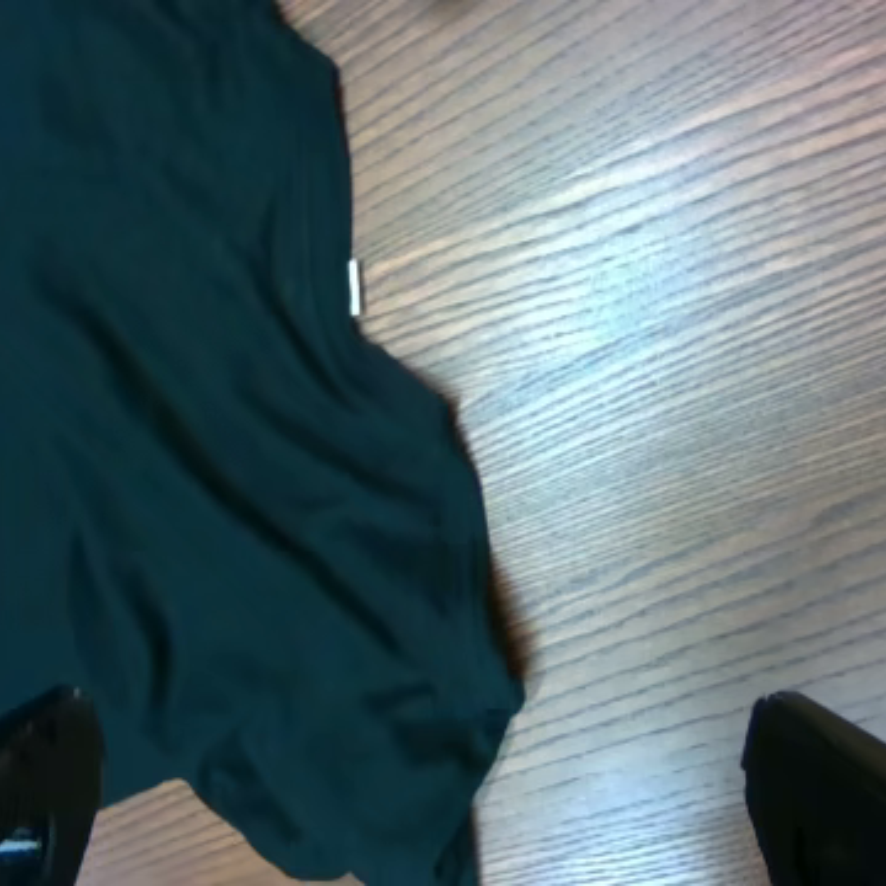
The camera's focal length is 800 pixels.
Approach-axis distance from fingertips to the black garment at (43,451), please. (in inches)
12.6 in along the approach axis.
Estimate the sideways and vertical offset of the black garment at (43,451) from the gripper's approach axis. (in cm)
It's 20.9 cm to the left and 11.5 cm down.
